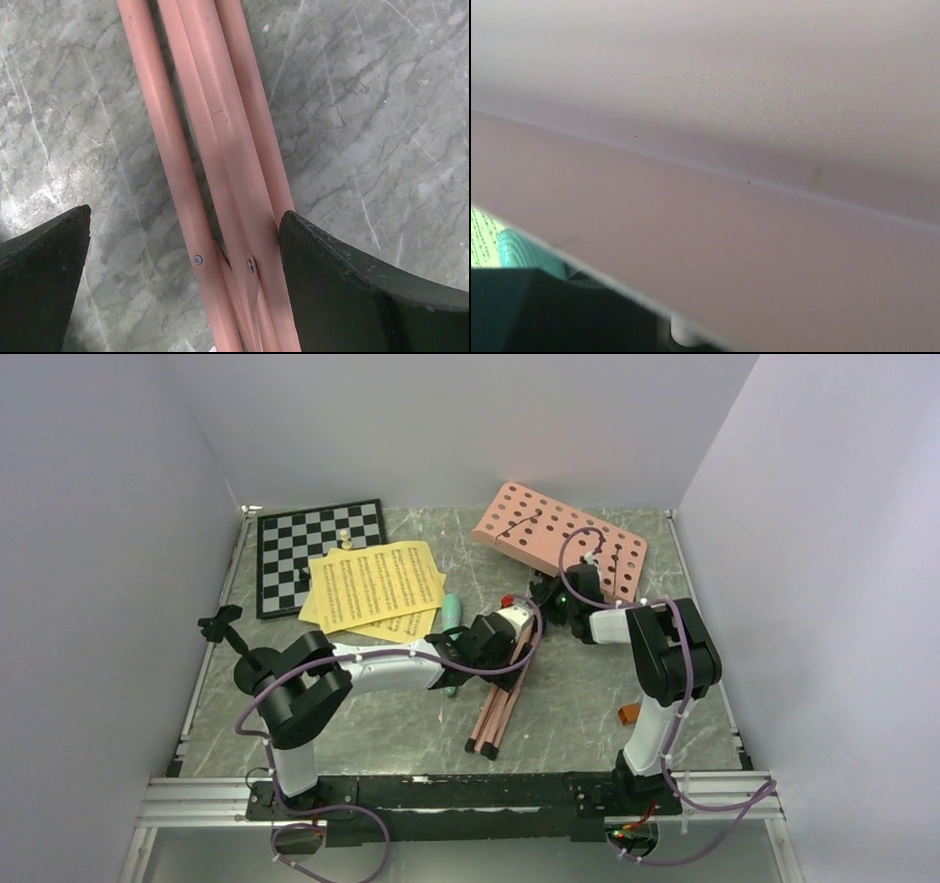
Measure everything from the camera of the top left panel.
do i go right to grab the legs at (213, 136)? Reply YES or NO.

YES

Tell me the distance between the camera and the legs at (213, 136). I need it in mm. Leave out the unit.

153

